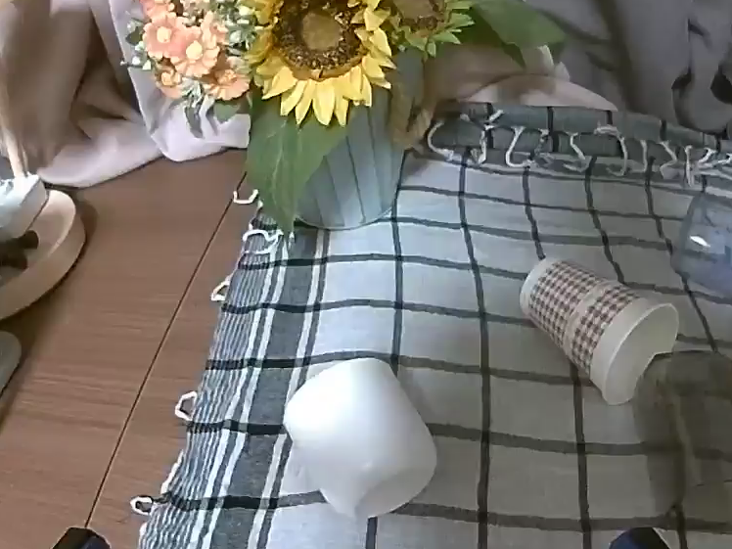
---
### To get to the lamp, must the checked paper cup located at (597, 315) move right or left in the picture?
Left

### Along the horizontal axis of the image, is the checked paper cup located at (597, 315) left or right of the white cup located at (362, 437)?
Right

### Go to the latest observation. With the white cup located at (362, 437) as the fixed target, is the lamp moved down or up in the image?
Down

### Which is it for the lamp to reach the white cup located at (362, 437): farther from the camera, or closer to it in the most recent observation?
Closer

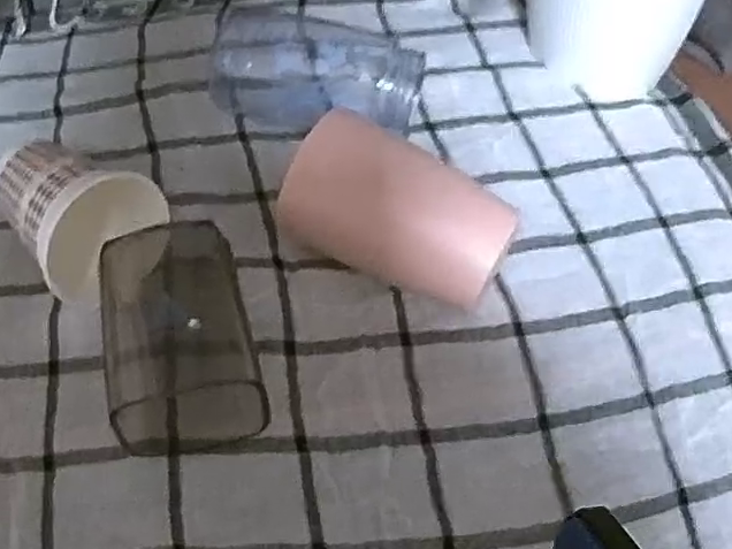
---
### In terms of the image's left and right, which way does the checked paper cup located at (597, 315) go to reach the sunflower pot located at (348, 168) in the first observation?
Left

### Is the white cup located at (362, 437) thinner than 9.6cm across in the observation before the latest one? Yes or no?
Yes

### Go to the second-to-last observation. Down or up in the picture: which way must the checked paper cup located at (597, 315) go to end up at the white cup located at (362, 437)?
Down

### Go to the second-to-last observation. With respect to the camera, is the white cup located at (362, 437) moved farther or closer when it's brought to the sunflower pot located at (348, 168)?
Farther

